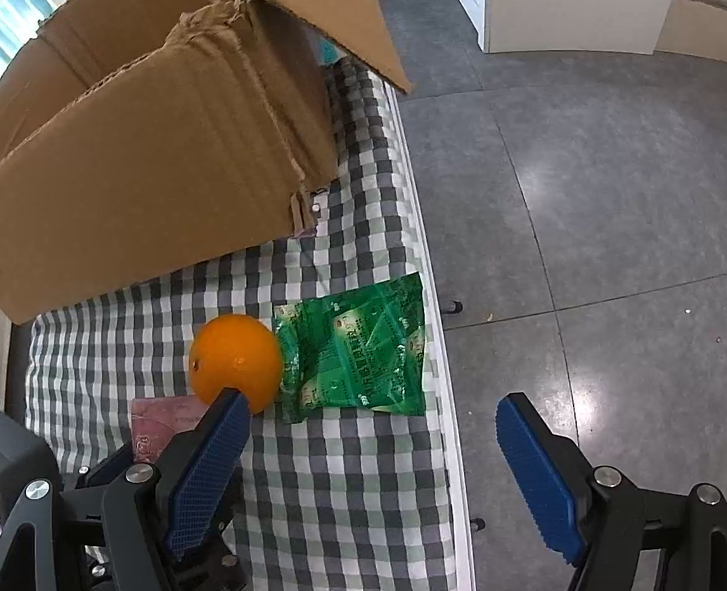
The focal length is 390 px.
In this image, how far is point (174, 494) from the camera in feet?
0.22

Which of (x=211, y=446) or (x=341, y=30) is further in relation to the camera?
(x=341, y=30)

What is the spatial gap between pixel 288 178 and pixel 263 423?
0.475ft

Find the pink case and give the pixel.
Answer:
(166, 423)

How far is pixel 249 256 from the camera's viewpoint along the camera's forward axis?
0.25m

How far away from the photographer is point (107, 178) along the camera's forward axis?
13.8 cm

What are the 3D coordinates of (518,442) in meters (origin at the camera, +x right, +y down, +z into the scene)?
(0.042, 0.040, 0.095)

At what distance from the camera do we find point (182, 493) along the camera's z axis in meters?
0.07

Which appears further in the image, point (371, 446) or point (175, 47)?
point (371, 446)

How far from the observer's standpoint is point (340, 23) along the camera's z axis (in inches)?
5.45

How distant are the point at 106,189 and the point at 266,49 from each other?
9.4 cm

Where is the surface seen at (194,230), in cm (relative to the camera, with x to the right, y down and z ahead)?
(-8.1, -3.1, 17.2)

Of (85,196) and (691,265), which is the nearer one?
(85,196)

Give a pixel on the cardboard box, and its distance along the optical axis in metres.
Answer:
[122, 182], 0.142 metres

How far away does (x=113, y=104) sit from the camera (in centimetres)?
11.2

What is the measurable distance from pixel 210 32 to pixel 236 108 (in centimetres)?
3.2

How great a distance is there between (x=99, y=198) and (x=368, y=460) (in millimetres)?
186

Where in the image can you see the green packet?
(362,354)

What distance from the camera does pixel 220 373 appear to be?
7.04 inches

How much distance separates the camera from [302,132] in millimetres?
159
